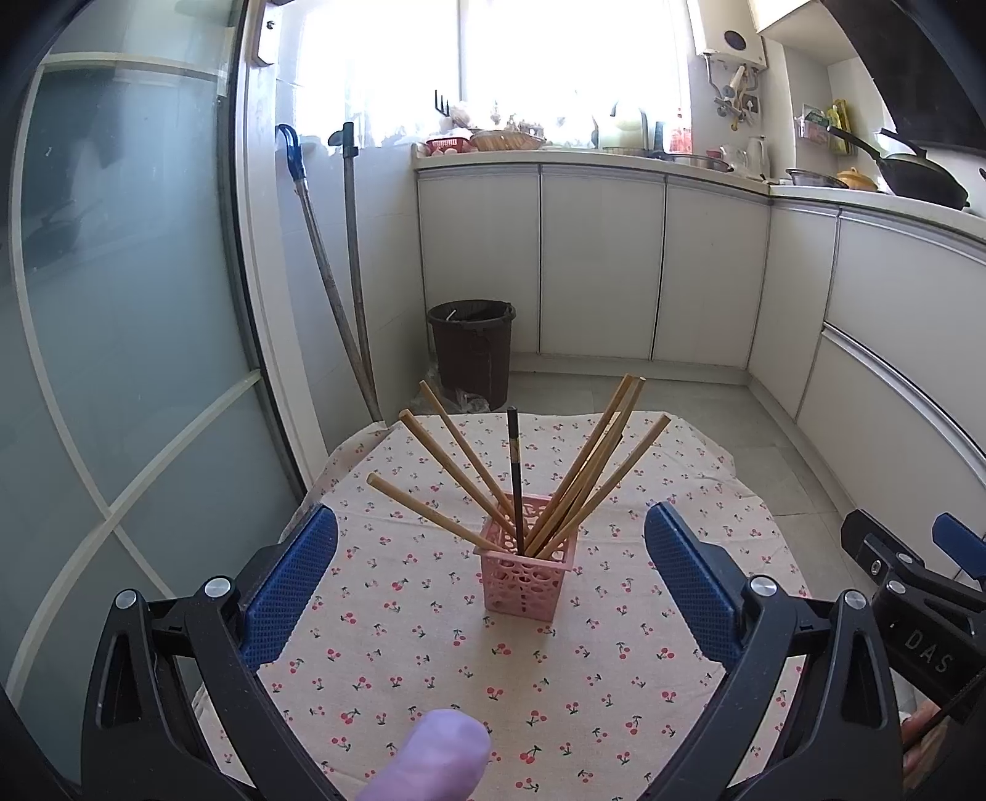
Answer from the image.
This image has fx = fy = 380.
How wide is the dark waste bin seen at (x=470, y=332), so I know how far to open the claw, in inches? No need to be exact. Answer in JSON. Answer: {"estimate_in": 8}
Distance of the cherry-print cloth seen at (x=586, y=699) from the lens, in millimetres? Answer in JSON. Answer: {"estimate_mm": 241}
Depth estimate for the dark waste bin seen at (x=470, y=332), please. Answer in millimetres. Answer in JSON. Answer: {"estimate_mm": 1026}
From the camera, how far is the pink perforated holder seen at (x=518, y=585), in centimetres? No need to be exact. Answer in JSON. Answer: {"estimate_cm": 29}
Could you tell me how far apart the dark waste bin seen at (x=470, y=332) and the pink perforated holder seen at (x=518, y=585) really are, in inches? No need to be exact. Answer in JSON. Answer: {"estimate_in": 32}
